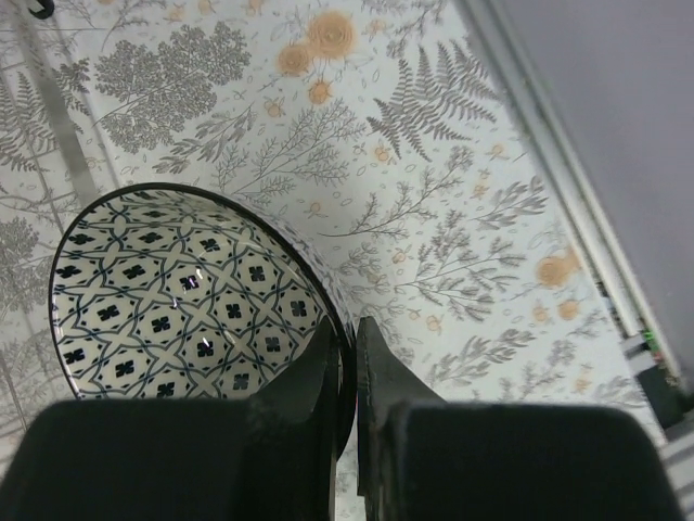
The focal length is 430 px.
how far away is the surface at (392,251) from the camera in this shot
about 39.1 cm
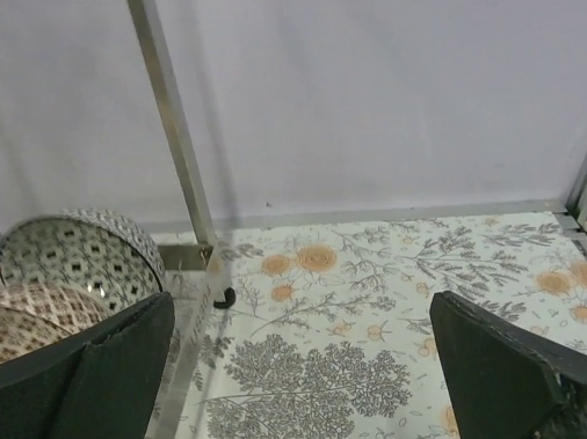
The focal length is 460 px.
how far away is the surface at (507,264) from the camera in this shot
about 43.6 cm
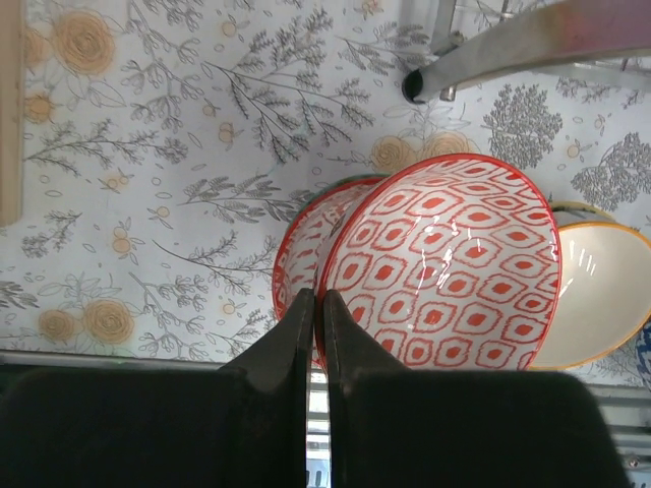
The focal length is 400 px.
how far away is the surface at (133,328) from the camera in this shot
about 31.6 cm
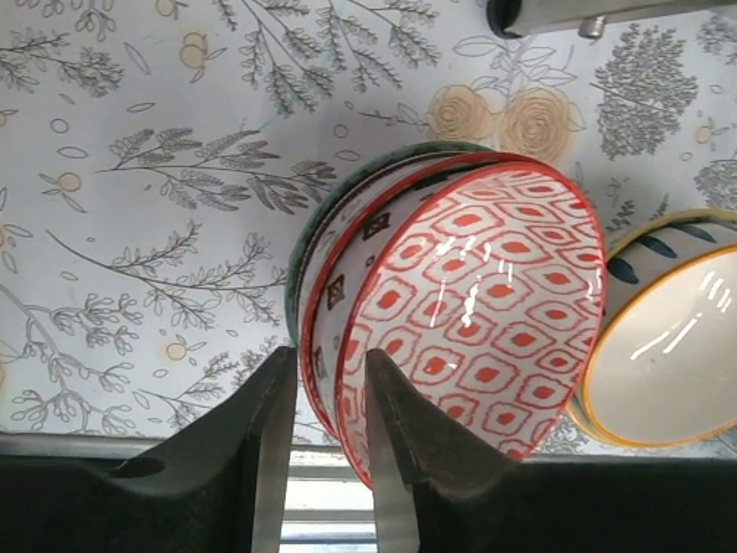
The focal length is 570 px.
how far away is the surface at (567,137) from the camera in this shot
about 28.6 cm
